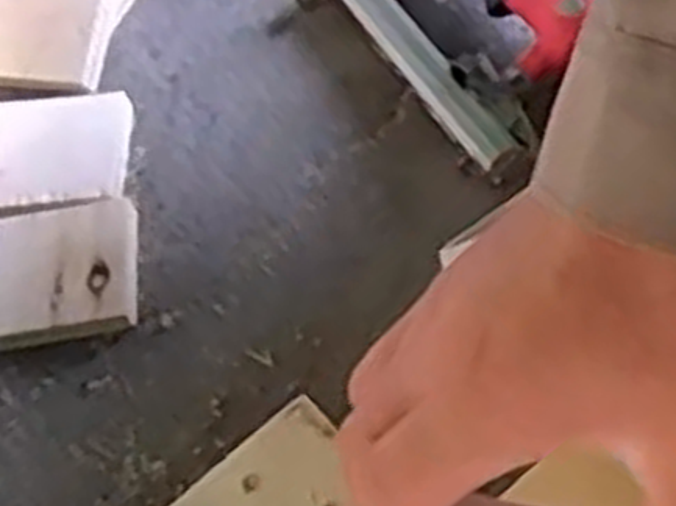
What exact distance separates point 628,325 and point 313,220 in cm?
37.6

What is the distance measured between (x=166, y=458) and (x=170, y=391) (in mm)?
34

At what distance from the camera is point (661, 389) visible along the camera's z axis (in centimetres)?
30.3

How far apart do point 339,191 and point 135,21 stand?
183mm

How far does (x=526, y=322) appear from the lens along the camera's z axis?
0.31 metres

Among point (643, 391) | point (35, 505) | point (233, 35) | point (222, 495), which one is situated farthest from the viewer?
point (233, 35)

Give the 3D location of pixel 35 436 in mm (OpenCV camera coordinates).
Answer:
(-144, 89, 627)

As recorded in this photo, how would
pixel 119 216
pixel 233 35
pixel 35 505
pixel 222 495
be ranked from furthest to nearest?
1. pixel 233 35
2. pixel 119 216
3. pixel 35 505
4. pixel 222 495

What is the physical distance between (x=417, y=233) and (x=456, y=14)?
0.16 metres

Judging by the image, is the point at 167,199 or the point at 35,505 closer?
the point at 35,505

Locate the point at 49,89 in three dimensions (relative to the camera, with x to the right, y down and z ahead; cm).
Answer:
(-15.8, -9.0, 72.5)

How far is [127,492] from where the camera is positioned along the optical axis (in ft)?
1.98

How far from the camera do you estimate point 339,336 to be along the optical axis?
61.9 cm

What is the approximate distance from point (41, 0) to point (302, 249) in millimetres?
221

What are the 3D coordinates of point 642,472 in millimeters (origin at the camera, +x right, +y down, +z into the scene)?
(78, 56, 313)

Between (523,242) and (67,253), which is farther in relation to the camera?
(67,253)

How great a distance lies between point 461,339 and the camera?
317 mm

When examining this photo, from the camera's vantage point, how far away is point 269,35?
743mm

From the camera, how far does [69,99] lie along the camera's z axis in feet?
2.36

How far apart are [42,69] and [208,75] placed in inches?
3.51

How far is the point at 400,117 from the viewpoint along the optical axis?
0.69 m

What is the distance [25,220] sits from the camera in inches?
26.54

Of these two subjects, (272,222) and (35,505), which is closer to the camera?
(35,505)
